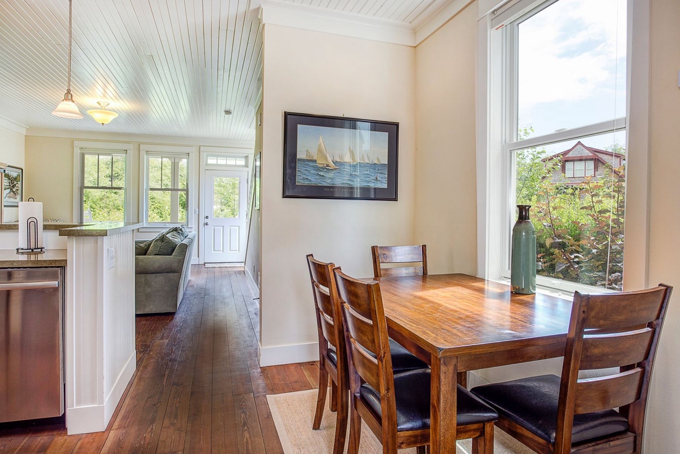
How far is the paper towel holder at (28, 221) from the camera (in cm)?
212.5
